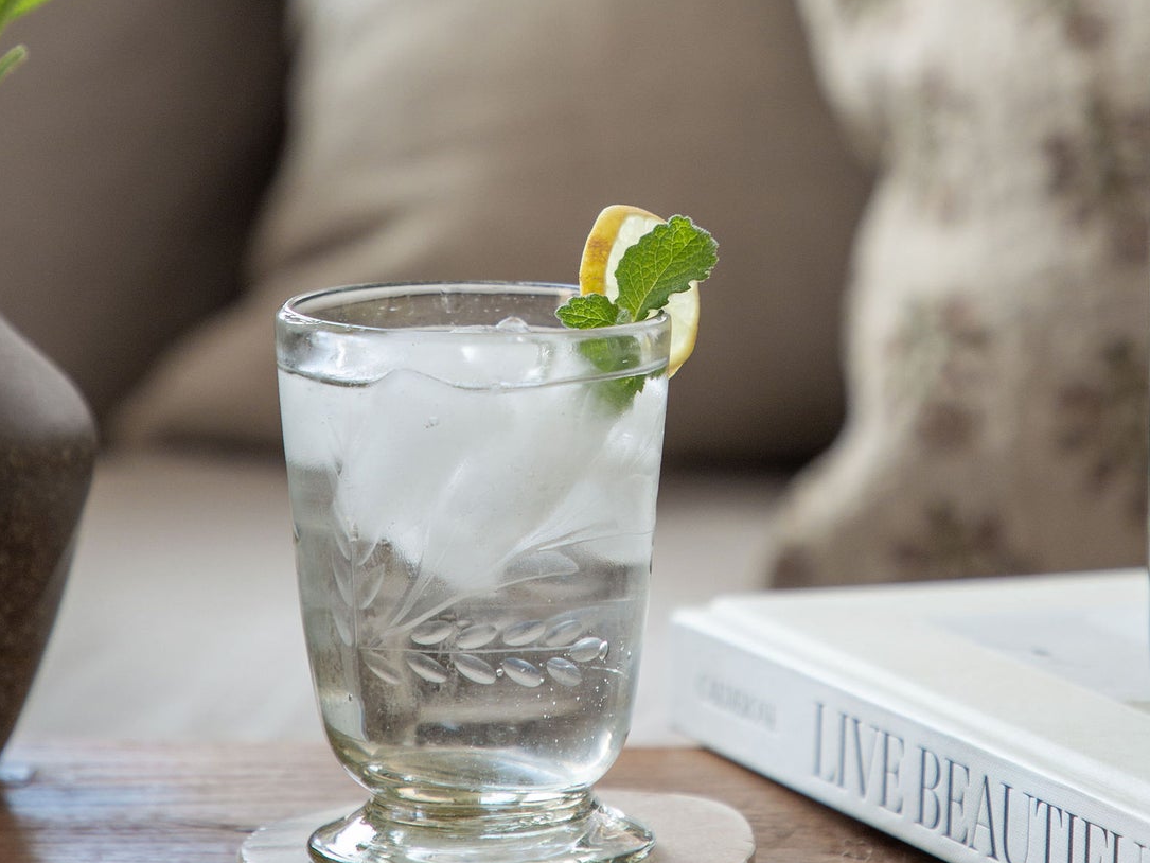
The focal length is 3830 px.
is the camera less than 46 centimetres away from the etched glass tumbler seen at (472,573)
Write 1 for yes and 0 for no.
0
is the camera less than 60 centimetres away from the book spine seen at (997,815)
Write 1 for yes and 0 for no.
0
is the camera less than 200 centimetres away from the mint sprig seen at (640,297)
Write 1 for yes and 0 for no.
1
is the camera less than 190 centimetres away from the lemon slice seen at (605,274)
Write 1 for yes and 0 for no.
1
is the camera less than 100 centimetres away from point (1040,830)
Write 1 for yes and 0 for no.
1
